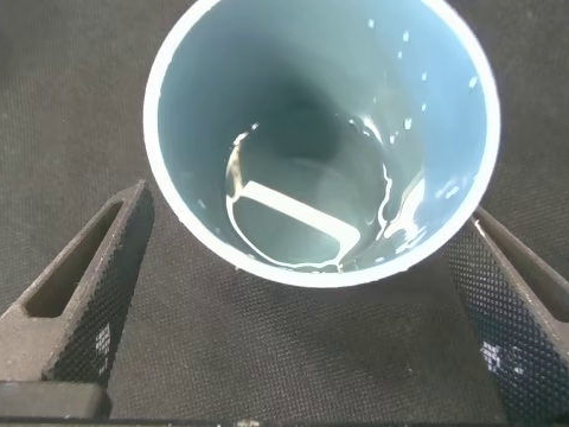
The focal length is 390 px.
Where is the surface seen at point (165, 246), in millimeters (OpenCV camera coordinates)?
(-56, 15, 178)

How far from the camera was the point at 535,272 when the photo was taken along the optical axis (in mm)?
95

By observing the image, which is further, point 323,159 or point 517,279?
point 323,159

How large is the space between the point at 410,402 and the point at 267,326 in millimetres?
70

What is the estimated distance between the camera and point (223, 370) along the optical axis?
16.9 cm

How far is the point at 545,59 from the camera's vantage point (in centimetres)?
19.1

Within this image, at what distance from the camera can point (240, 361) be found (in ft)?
0.56

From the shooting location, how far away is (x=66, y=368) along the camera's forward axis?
0.07 metres

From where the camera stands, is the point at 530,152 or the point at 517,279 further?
the point at 530,152

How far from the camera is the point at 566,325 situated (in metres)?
0.08

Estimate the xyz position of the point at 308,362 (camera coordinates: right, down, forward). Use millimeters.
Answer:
(11, 66, 170)

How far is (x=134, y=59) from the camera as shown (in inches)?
7.47

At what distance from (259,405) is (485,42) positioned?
201mm

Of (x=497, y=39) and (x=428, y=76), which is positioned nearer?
(x=428, y=76)

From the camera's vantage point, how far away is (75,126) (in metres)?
0.18

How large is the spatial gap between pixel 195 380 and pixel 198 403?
10mm

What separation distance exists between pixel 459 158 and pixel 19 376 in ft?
0.33
